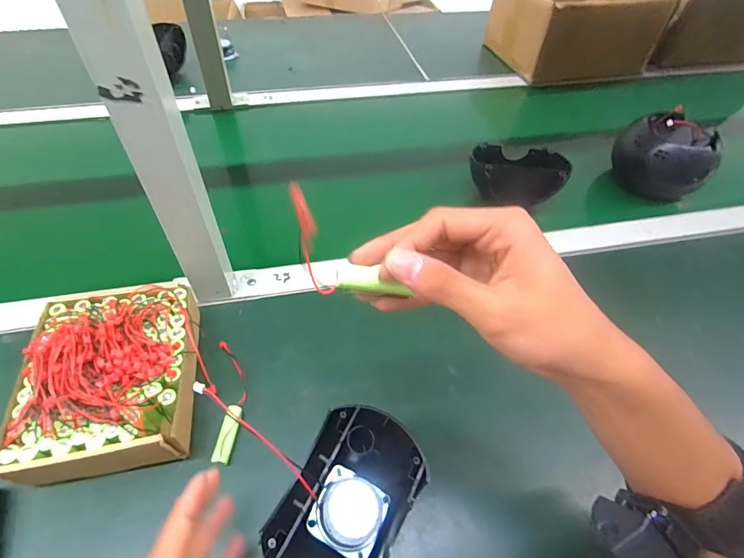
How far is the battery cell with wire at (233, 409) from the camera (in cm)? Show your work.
Endpoints: (225, 341), (216, 464)
Actual span ≈ 11.8 cm
Span in pixels = √((225 − 216)² + (464 − 341)²) = 123 px
Focal length ≈ 410 px
Depth = focal length × actual span ÷ span in pixels = 410 × 11.8 ÷ 123 = 39.3 cm
